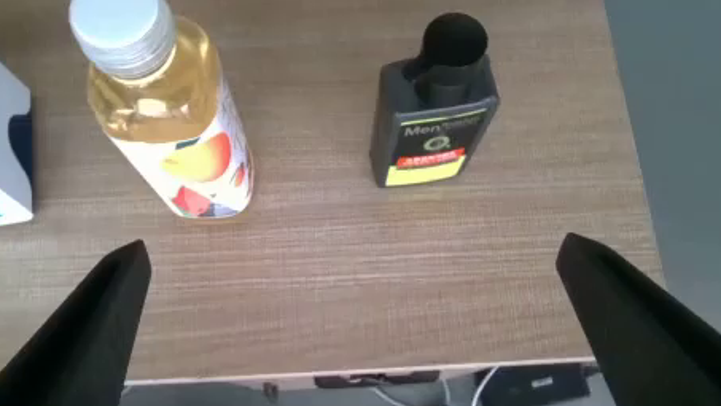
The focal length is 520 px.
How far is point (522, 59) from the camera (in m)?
0.399
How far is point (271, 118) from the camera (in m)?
0.395
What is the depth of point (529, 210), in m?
0.369
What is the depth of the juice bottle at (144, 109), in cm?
24.4
